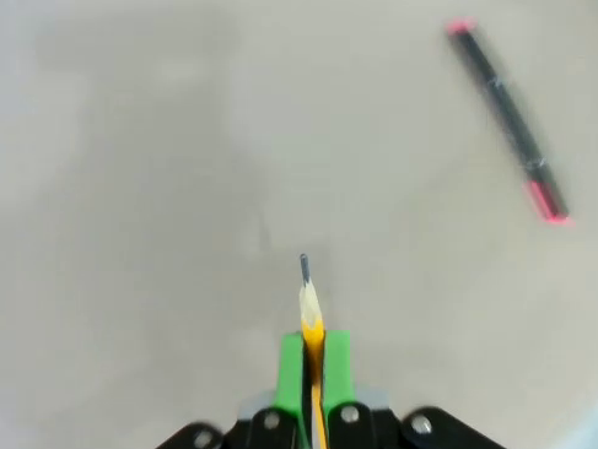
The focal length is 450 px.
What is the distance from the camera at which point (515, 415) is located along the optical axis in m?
0.285

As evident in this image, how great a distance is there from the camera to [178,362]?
0.649 feet

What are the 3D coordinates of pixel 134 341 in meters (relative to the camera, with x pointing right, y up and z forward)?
(-0.075, -0.053, 0.189)

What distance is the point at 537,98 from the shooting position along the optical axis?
21.0 cm

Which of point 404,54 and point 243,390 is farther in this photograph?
point 243,390

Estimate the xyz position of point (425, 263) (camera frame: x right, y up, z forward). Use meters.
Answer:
(0.064, -0.019, 0.220)

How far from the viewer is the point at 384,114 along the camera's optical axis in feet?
0.625

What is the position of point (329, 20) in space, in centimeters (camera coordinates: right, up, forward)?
(1.2, 8.5, 17.2)

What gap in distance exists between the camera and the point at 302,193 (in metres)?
0.191

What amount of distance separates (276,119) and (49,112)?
92 millimetres

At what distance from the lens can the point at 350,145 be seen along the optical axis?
19.1 centimetres

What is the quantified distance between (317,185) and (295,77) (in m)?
0.047

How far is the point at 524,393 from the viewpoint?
280 mm

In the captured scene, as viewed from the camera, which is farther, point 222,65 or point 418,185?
point 418,185

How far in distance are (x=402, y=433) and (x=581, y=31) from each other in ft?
0.791

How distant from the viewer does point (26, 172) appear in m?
0.156

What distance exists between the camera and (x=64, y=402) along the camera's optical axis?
18.7cm

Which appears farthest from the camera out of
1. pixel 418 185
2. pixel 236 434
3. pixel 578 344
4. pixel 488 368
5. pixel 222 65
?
pixel 578 344

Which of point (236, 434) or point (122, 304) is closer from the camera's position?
point (236, 434)

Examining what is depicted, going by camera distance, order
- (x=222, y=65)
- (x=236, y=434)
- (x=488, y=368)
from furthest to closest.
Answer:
(x=488, y=368)
(x=222, y=65)
(x=236, y=434)

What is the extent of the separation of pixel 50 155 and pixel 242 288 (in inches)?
3.96

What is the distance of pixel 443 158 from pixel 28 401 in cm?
23.7

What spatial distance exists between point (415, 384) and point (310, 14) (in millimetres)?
205
